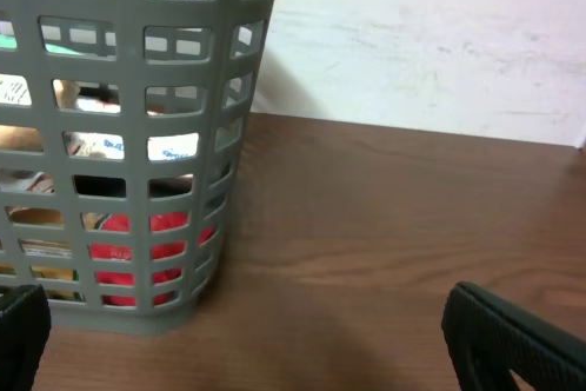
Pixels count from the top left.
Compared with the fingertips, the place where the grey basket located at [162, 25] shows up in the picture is higher.
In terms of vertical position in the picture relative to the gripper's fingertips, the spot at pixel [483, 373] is further down.
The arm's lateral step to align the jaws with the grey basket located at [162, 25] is 2.9 centimetres to the left.
